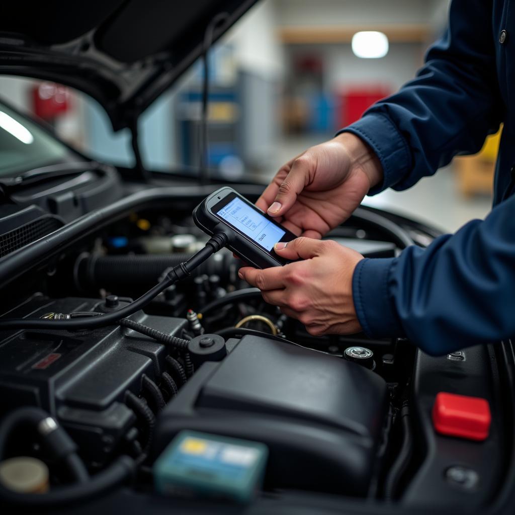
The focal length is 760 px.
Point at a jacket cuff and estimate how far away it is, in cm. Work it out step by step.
Position in the image: (383, 147)
Opposite edges: (366, 114), (400, 179)
Span in pixels = sqrt((400 - 366)^2 + (179 - 114)^2) = 73 px
Physical span: about 11.1 cm
Depth = focal length * physical span / span in pixels = 760 * 11.1 / 73 = 115.6 cm
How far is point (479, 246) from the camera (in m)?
0.842
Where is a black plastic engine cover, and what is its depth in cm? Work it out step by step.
Position in the image: (288, 412)
Opposite edges: (183, 387), (379, 436)
Span in pixels = sqrt((379 - 183)^2 + (436 - 387)^2) = 202 px
Physical span: about 21.2 cm
Depth = focal length * physical span / span in pixels = 760 * 21.2 / 202 = 79.8 cm
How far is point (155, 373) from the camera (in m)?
0.923
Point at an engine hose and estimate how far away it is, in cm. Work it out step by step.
Position in the image: (137, 270)
Opposite edges: (74, 274), (235, 260)
Span in pixels = sqrt((235 - 74)^2 + (274 - 260)^2) = 162 px
Physical span: about 24.4 cm
Depth = focal length * physical span / span in pixels = 760 * 24.4 / 162 = 114.5 cm
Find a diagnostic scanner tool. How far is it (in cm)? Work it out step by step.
Position in the image: (242, 227)
Opposite edges: (203, 200), (288, 261)
Span in pixels = sqrt((288 - 203)^2 + (261 - 200)^2) = 105 px
Physical span: about 14.3 cm
Depth = focal length * physical span / span in pixels = 760 * 14.3 / 105 = 103.5 cm
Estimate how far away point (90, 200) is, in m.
1.203
